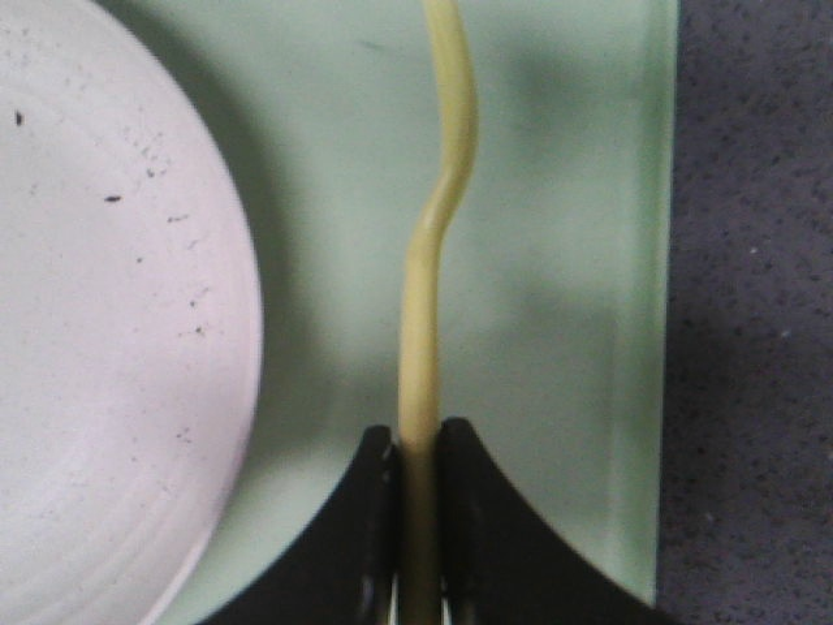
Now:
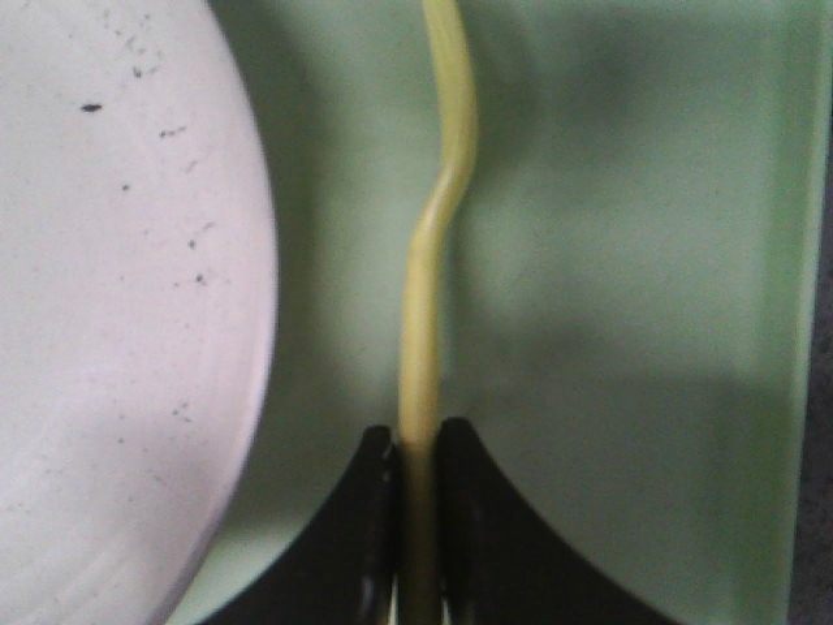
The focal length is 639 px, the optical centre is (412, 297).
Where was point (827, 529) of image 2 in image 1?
[682, 516]
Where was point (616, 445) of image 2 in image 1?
[520, 454]
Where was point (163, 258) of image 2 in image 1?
[168, 314]
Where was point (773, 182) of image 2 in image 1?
[629, 254]
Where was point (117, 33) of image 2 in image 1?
[135, 144]
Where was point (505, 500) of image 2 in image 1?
on the gripper
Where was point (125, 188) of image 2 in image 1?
[139, 260]
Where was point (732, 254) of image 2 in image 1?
[602, 307]
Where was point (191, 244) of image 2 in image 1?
[192, 303]
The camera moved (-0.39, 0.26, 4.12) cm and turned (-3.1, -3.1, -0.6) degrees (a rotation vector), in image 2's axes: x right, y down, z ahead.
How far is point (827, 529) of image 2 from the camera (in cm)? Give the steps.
In image 1: (682, 516)
Lens distortion: small
Corrected for the turn = (682, 516) rotated by (3.1, 3.1, 0.6) degrees = (716, 486)
Disparity in x = 716 - 827 = -111 px
Pixels from centre = 716 - 412 = 304 px
Depth = (focal length · move right - pixels from centre · move ahead) / disparity = (639 · (-0.39) - 304 · 4.12) / (-111) = (-249.21 - 1252.48) / (-111) = -1501.69 / (-111) = 13.5 cm
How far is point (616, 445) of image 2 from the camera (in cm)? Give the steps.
In image 1: (520, 454)
Lens distortion: small
Corrected for the turn = (520, 454) rotated by (3.1, 3.1, 0.6) degrees = (553, 421)
Disparity in x = 553 - 616 = -63 px
Pixels from centre = 553 - 412 = 141 px
Depth = (focal length · move right - pixels from centre · move ahead) / disparity = (639 · (-0.39) - 141 · 4.12) / (-63) = (-249.21 - 580.92) / (-63) = -830.13 / (-63) = 13.2 cm
